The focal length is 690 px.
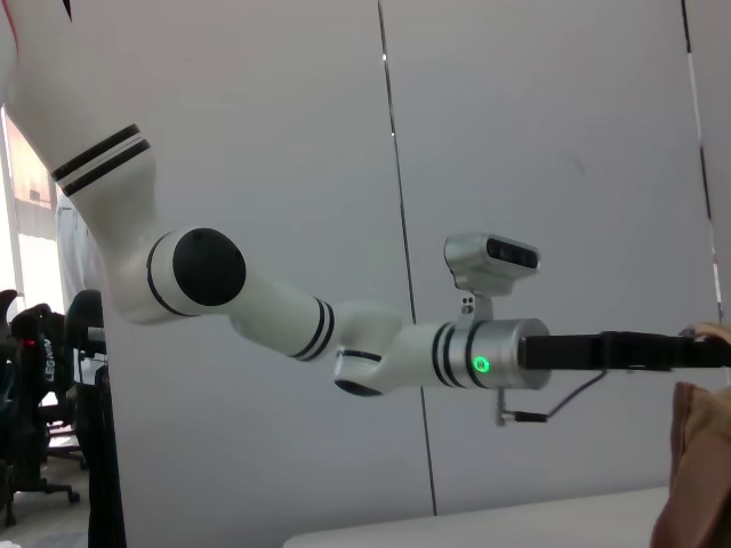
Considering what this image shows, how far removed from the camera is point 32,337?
3.545 metres

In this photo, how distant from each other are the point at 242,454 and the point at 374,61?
533 mm

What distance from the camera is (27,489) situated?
12.415 ft

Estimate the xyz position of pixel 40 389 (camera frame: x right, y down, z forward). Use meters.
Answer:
(-1.680, 0.577, 3.526)

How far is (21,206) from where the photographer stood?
16.868ft

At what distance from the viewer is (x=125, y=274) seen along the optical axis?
1.646 ft

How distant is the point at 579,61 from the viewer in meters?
0.923

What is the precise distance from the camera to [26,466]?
372.7 cm

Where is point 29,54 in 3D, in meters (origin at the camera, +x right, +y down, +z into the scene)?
(-0.224, -0.145, 0.455)

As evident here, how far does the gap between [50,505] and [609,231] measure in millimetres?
3814

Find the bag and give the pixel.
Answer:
(695,456)

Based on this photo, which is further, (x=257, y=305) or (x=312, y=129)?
(x=312, y=129)

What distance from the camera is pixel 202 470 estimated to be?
34.45 inches

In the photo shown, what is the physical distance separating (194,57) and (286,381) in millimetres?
428

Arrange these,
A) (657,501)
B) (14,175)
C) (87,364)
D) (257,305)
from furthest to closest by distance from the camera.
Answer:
(14,175) → (87,364) → (657,501) → (257,305)

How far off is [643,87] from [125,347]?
75.4cm

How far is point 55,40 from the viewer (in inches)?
18.33

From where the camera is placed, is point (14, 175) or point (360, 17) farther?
point (14, 175)
